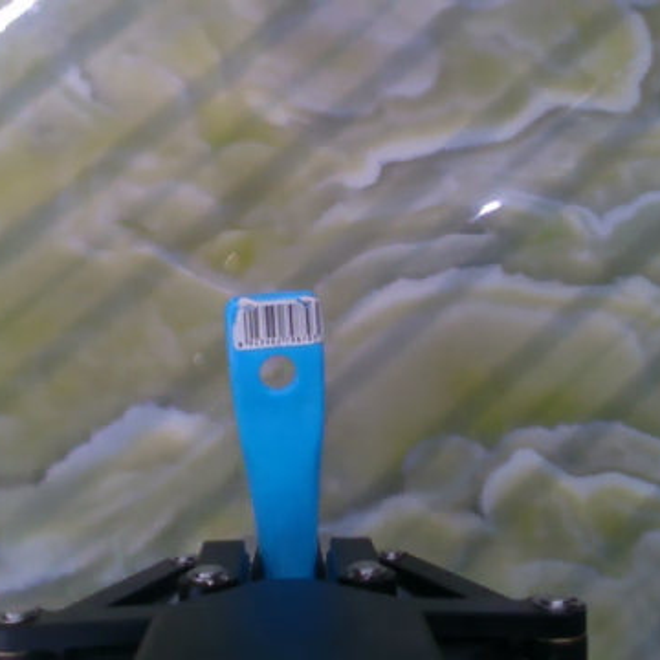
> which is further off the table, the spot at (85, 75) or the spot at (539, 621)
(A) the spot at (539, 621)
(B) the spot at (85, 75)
(A)
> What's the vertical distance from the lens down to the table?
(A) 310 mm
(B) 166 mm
(A)
